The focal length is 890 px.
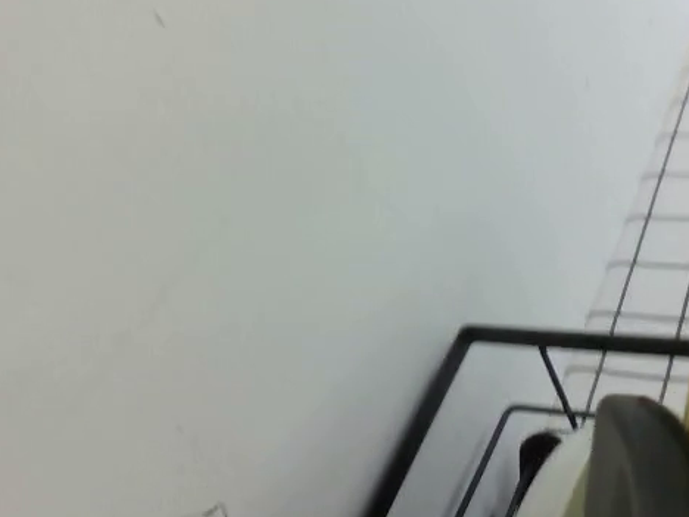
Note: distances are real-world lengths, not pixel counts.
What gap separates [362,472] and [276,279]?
0.368ft

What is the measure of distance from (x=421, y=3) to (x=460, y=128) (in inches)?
2.78

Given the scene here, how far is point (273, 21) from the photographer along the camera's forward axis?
0.339 meters

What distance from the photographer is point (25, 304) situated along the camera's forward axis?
263 mm

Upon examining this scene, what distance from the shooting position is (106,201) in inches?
11.12

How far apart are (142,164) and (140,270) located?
0.114ft

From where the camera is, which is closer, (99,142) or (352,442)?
(99,142)

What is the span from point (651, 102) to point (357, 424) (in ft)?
1.481

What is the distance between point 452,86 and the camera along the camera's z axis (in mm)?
455

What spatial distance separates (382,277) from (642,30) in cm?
40.4

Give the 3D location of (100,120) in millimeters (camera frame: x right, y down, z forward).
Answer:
(-76, -43, 279)

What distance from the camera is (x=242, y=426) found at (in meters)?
0.342

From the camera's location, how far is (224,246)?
0.326m

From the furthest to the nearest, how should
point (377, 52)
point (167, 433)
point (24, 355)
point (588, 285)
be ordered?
point (588, 285) → point (377, 52) → point (167, 433) → point (24, 355)

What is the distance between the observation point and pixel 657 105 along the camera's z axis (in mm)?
737

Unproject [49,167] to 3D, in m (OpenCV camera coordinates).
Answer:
(-0.087, -0.027, 0.265)

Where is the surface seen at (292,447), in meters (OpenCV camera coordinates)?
(-0.021, 0.077, 0.369)

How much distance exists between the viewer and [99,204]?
28.0 centimetres

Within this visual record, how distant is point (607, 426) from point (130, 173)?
213 millimetres

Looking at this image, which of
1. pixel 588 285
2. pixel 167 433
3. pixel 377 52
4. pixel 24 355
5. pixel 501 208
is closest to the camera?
pixel 24 355

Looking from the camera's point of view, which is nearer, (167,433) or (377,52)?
(167,433)

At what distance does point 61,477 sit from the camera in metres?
0.277

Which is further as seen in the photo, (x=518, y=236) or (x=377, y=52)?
(x=518, y=236)
